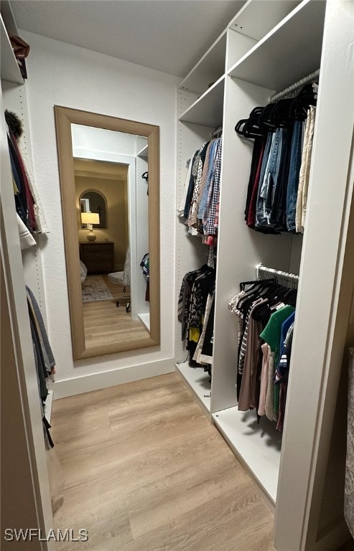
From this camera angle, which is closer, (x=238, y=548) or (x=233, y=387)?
(x=238, y=548)

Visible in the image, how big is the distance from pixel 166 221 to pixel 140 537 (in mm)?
1885

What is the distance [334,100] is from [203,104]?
1.17 metres

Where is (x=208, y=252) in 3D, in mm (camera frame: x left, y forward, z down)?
(-290, 2146, -214)

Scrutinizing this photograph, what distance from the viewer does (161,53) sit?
1.56 meters

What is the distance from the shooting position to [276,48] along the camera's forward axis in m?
1.09

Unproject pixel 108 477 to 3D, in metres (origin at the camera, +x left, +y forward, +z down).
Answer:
(0.38, 1.29, 1.11)

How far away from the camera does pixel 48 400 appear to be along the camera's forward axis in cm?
175

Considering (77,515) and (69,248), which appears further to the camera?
(69,248)

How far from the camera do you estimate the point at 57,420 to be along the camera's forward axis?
5.46ft

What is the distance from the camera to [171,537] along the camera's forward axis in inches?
40.8

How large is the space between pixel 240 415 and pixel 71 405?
1.27 m

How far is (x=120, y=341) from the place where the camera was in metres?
2.04

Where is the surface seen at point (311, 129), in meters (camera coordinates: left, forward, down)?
(-0.58, 1.01, -0.63)

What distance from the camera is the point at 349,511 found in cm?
81

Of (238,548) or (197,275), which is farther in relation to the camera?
(197,275)

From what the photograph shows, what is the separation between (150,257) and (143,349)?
841 millimetres

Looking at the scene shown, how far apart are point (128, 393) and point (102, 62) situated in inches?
97.1

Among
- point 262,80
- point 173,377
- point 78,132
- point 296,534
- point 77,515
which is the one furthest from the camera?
point 173,377

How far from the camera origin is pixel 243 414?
1.65 m

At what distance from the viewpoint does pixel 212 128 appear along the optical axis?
1.99 metres

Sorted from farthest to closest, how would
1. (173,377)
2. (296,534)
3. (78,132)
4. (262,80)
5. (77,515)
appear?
1. (173,377)
2. (78,132)
3. (262,80)
4. (77,515)
5. (296,534)

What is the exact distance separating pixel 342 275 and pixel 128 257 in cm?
164
